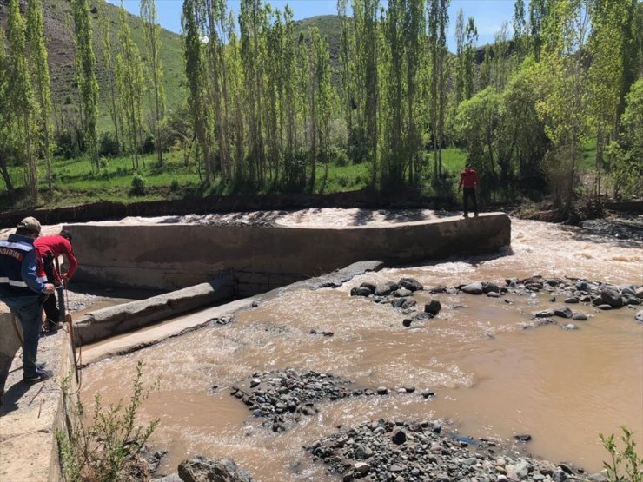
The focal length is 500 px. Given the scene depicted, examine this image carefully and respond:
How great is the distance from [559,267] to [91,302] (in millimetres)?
12036

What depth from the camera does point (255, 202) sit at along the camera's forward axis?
23.3 m

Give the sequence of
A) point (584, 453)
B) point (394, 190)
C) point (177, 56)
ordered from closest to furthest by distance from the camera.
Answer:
point (584, 453), point (394, 190), point (177, 56)

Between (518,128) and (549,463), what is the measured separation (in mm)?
17717

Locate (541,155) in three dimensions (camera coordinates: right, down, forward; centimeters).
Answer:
(913, -353, 2070)

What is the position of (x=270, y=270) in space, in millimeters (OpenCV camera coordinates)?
(-1387, 806, 13633)

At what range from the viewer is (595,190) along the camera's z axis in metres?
18.2

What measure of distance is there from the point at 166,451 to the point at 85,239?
11193 millimetres

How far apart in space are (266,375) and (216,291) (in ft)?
19.8

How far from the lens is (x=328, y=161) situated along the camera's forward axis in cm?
2950

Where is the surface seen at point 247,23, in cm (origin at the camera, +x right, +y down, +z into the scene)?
(-350, -1022, 2352)

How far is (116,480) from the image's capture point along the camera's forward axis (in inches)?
155

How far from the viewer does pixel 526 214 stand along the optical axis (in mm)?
17750

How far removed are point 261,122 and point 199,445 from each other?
20.9 metres

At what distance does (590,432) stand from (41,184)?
2745cm

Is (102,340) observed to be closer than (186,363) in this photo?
No

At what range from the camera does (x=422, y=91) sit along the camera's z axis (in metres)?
25.5

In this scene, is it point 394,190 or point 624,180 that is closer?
point 624,180

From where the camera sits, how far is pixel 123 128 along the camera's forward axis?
131 feet

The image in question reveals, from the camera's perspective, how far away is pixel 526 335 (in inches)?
320

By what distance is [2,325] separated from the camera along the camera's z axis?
6449 mm

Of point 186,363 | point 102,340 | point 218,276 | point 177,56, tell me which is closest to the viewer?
point 186,363

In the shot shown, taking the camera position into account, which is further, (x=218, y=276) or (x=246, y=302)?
(x=218, y=276)
